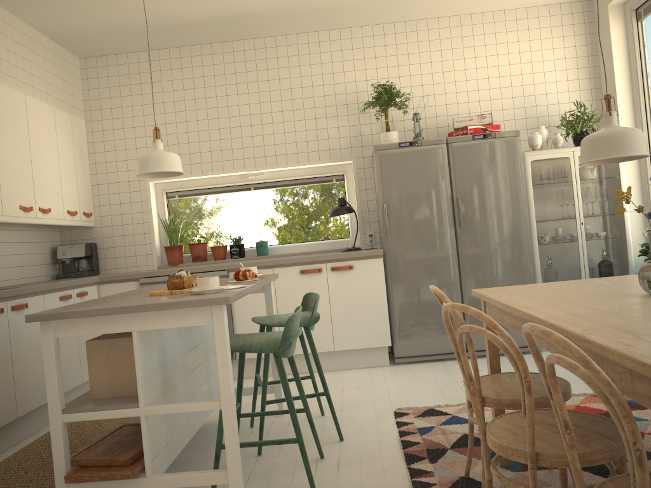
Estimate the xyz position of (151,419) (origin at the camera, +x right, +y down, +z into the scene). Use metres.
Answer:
(-0.70, 0.72, 2.26)

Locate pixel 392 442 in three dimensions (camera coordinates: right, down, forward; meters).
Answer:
(0.34, 1.02, 2.82)

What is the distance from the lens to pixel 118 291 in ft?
14.8

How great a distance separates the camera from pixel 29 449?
3234 millimetres

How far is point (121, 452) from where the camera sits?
228 centimetres

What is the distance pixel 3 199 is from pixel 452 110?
3575 mm

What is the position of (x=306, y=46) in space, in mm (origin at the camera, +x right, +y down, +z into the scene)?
(-172, -1720, 5003)

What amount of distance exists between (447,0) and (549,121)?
136 cm

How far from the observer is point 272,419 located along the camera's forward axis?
339 cm

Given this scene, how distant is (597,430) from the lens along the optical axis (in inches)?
63.8

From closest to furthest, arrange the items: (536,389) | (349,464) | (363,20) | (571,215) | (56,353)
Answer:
(536,389), (56,353), (349,464), (571,215), (363,20)

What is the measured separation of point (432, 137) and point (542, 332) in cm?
404

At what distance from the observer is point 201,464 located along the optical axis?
9.09ft

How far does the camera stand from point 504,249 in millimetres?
4408

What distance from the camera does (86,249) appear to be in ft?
16.0

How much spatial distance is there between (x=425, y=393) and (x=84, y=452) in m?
2.09

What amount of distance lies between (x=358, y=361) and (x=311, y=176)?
174cm

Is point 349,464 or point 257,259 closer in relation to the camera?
point 349,464

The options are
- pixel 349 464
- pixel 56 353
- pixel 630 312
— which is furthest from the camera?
pixel 349 464

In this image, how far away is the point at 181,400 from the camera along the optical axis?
104 inches

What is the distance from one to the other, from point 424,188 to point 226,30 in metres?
2.15

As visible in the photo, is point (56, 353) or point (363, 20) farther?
point (363, 20)
